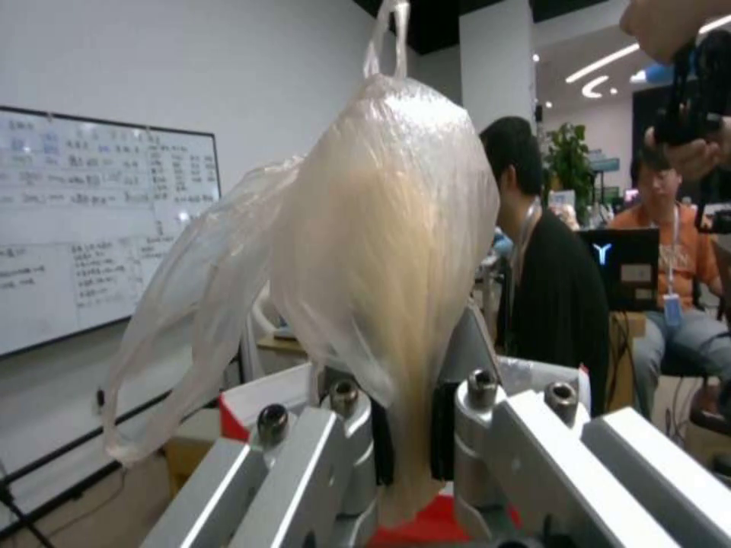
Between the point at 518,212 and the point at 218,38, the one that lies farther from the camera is the point at 218,38.
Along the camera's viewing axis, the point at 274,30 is 3.40 metres out.
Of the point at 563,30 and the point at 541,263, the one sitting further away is the point at 563,30.
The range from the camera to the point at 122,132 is 2.18 metres.
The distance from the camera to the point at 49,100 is 1.96 metres.
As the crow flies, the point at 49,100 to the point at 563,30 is 5.77 metres.
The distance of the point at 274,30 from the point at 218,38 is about 0.69 metres.
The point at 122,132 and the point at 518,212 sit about 2.24 metres from each other.
